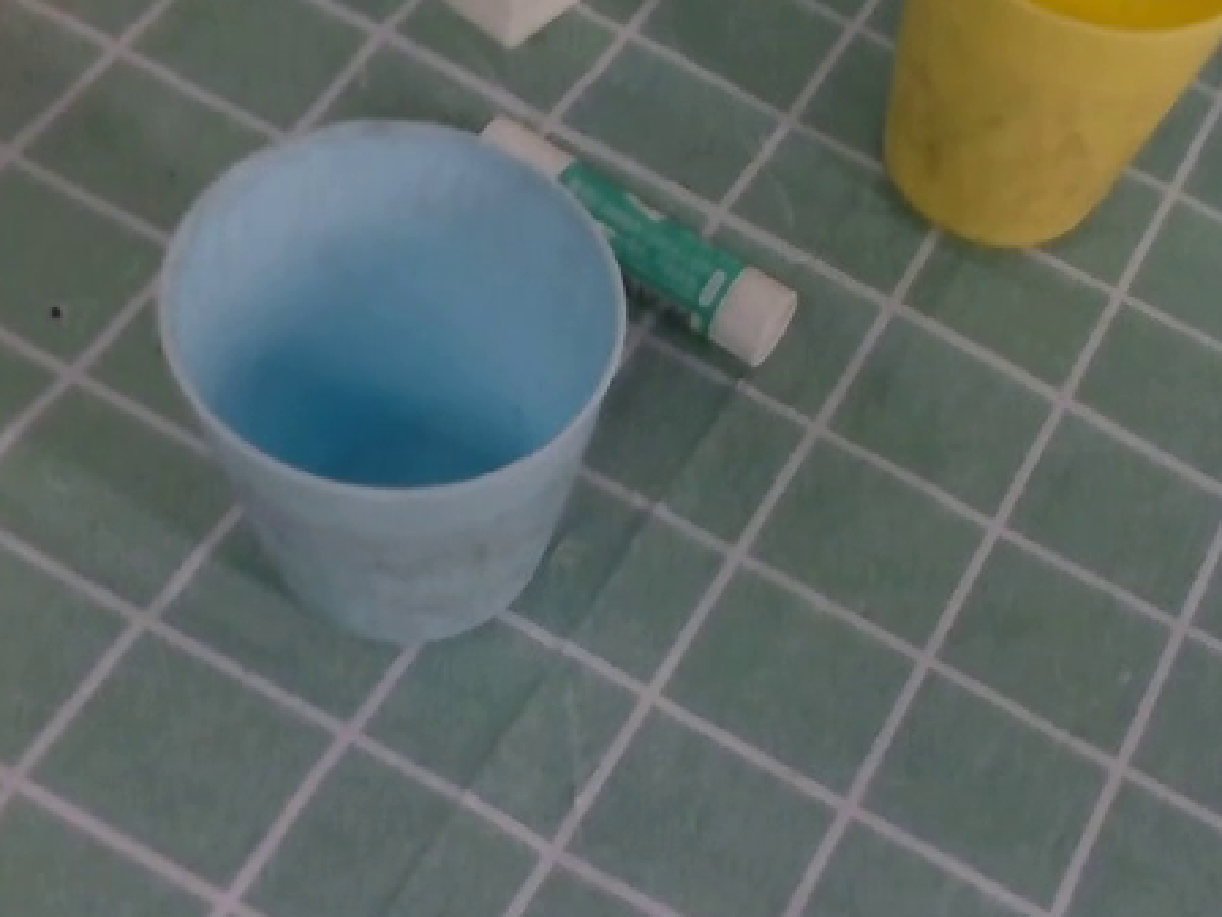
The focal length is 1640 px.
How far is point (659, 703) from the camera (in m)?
0.355
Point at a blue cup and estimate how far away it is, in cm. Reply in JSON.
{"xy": [401, 382], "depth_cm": 35.7}
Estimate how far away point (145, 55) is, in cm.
40.4
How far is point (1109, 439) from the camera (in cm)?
40.4
